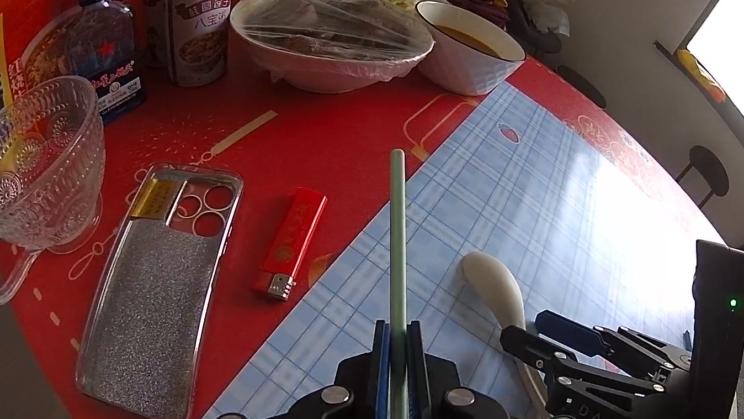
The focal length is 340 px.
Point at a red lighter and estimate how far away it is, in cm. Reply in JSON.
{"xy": [288, 245], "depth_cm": 20.6}
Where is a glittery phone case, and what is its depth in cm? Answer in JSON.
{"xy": [160, 278], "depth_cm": 17.0}
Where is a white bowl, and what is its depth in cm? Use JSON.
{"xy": [471, 48], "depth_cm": 30.7}
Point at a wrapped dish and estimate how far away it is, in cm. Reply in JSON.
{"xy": [332, 34], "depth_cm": 24.8}
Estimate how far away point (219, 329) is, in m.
0.173
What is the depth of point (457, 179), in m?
0.297
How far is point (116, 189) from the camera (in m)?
0.189
